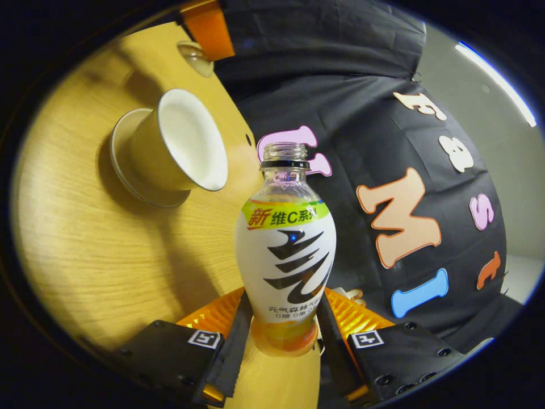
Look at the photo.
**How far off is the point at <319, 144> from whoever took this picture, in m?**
0.630 m

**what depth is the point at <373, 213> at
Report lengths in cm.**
49.1 cm

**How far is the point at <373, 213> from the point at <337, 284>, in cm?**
26.9 cm

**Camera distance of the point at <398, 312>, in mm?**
374 mm

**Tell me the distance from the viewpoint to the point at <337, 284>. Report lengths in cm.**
47.1 cm

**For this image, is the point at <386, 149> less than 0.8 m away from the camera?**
yes

